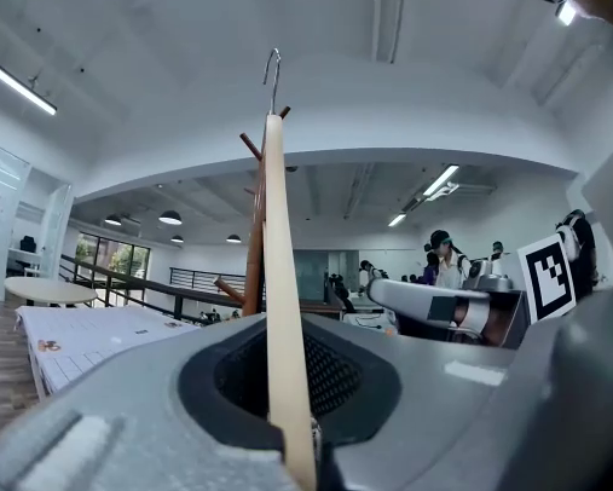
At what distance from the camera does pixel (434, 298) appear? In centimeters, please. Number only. 13.4
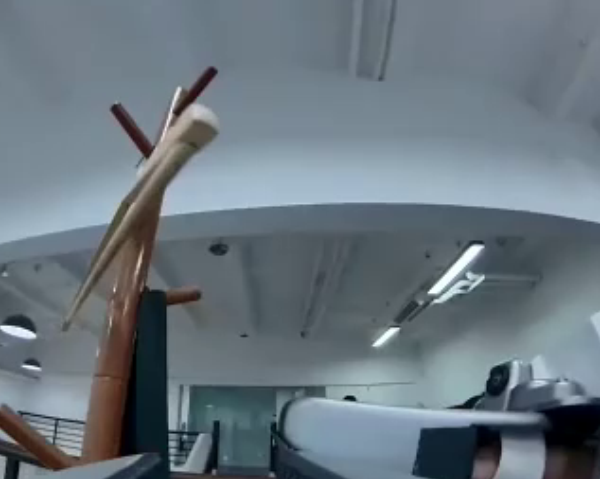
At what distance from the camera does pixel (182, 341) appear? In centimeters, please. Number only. 538.5
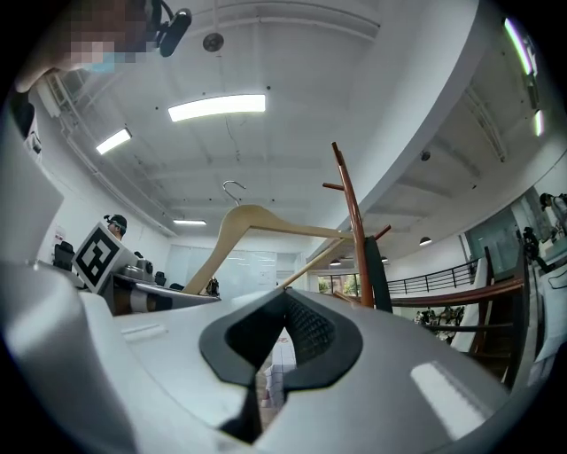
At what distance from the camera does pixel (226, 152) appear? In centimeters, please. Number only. 258.4
